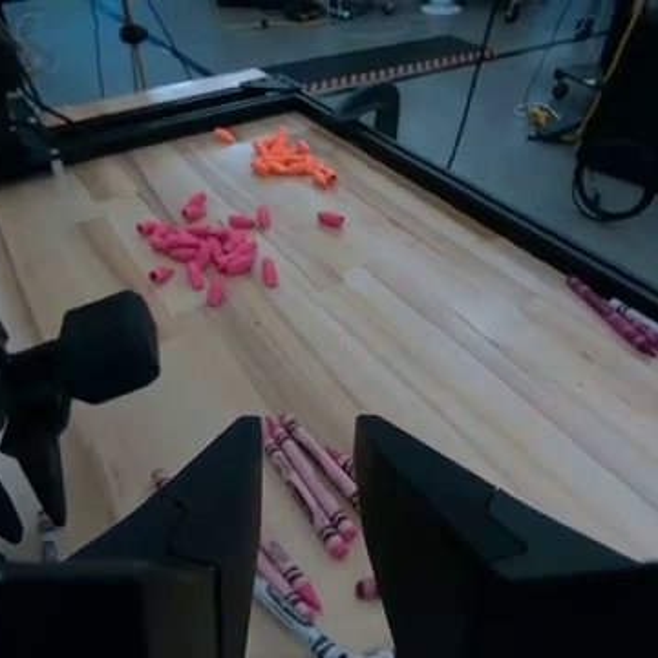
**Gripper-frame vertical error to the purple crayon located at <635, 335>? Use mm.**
89 millimetres down

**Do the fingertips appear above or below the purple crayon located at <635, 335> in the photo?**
below

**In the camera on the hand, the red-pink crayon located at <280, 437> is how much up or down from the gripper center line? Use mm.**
125 millimetres down

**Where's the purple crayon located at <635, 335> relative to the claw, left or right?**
right

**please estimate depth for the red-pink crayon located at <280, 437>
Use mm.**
approx. 350 millimetres

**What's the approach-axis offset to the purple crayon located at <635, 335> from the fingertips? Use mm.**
approx. 286 millimetres

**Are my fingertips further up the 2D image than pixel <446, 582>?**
yes

